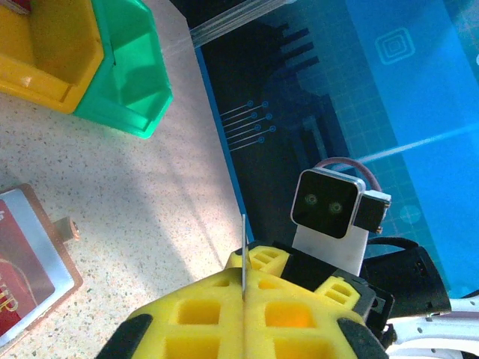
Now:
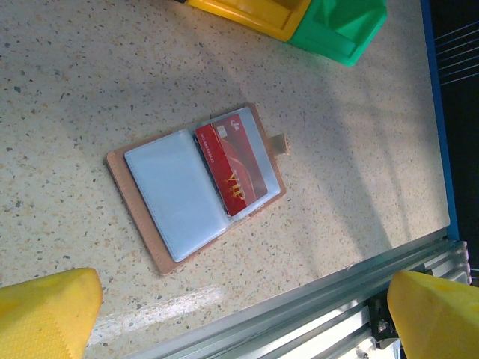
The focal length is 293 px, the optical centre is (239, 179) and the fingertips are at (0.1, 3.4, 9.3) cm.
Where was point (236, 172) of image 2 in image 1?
[0, 276]
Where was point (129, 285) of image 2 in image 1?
out of view
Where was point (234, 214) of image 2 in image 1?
[1, 335]
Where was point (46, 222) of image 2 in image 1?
out of view
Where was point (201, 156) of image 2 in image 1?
out of view
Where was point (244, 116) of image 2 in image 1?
[13, 200]
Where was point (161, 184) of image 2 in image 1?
out of view
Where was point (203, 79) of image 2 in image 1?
out of view
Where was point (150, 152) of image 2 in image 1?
out of view
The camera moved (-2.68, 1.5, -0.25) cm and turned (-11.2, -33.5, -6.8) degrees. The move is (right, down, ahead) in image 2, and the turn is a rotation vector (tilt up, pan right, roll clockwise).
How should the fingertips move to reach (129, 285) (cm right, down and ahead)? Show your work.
Same point in image 1: out of view, so can't triangulate
Depth ≈ 21.7 cm
Right of the camera ≈ -8.2 cm
Down from the camera ≈ 8.0 cm
Offset = (right, down, depth) - fingertips = (-8.2, 8.0, 21.7) - (0.1, 3.4, 9.3) = (-8.3, 4.6, 12.4) cm
Would closing now pinch that exact spot? no
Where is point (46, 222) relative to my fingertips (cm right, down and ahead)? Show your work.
Same point in image 1: out of view, so can't triangulate
Depth ≈ 19.0 cm
Right of the camera ≈ -12.7 cm
Down from the camera ≈ 2.9 cm
Offset = (right, down, depth) - fingertips = (-12.7, 2.9, 19.0) - (0.1, 3.4, 9.3) = (-12.8, -0.5, 9.7) cm
Would closing now pinch that exact spot? no
